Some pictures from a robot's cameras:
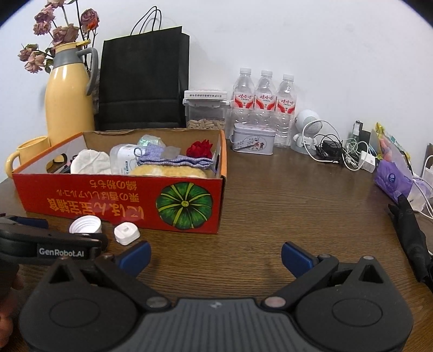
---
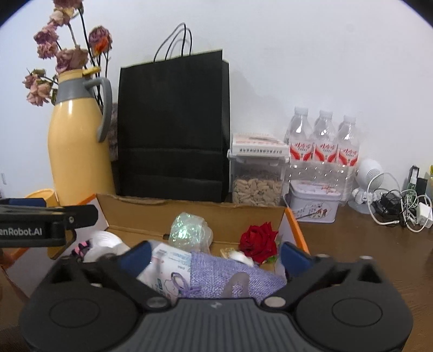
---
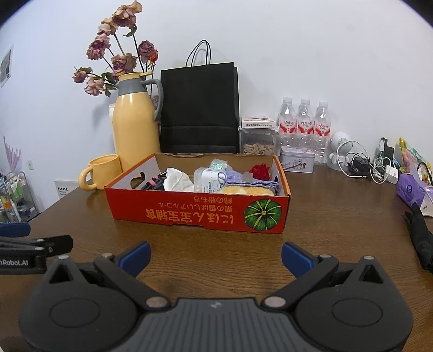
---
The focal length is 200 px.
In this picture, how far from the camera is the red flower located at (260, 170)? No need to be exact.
18 inches
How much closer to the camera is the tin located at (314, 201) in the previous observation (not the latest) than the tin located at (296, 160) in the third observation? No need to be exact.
8 inches
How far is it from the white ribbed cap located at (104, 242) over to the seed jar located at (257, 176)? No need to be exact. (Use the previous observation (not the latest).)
11 inches
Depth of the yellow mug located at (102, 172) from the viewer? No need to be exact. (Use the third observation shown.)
19 inches
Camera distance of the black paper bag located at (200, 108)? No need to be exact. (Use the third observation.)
23 inches
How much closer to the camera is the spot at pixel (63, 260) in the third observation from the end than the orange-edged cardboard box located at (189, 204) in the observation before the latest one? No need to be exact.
9 inches
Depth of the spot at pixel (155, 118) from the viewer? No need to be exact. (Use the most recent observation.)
21 inches
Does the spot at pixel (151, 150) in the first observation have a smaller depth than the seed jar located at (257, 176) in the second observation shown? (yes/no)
yes
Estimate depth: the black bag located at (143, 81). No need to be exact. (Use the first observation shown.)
18 inches
